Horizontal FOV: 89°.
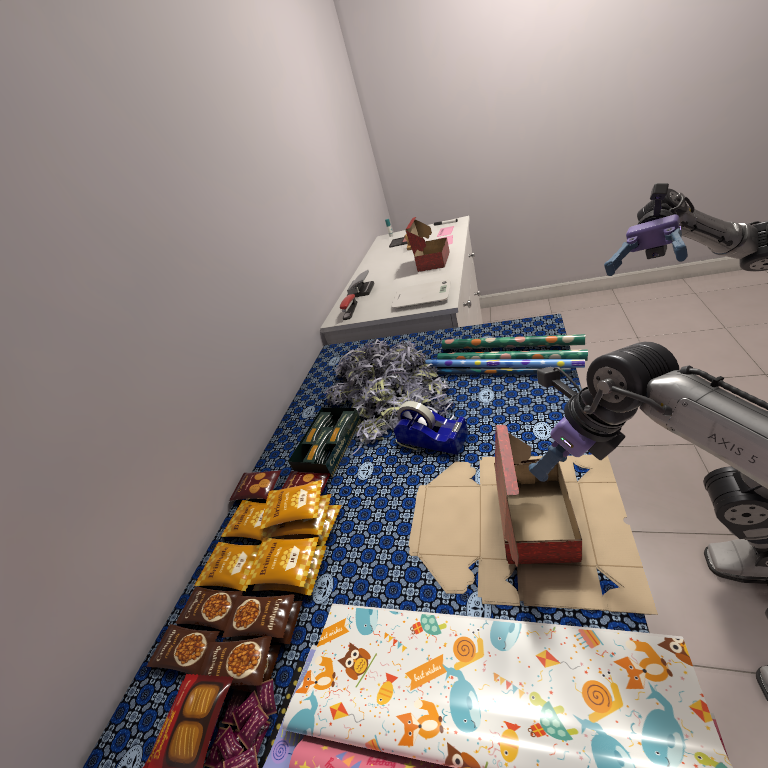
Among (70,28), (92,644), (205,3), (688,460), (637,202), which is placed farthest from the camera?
(637,202)

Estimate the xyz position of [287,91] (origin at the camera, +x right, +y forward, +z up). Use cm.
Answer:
(-36.9, 148.6, 111.8)

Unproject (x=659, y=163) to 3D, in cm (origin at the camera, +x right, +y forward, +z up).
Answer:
(154.1, 217.6, 123.4)

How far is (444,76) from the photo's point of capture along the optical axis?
6.975 feet

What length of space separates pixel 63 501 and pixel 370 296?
125.5cm

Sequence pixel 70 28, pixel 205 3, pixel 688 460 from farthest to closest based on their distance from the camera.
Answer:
pixel 688 460 → pixel 205 3 → pixel 70 28

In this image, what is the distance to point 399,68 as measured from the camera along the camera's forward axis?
7.033 ft

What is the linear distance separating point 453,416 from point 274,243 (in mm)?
836

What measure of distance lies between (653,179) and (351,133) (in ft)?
5.69

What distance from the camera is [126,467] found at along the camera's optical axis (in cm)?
76.0

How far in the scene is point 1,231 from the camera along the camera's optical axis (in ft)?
1.98

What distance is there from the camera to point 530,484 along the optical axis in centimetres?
80.7

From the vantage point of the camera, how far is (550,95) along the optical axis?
2086 millimetres

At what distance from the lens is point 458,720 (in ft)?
1.76

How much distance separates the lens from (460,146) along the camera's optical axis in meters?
2.32

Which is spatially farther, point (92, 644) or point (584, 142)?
point (584, 142)

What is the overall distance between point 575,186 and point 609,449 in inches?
93.98

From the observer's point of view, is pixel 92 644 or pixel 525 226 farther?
pixel 525 226

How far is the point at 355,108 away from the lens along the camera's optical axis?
7.209 ft

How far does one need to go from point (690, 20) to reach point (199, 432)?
2.75 m

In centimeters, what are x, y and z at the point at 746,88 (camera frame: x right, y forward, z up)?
(178.9, 191.9, 145.8)

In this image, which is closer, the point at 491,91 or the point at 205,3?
the point at 205,3

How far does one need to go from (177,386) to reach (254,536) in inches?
15.14
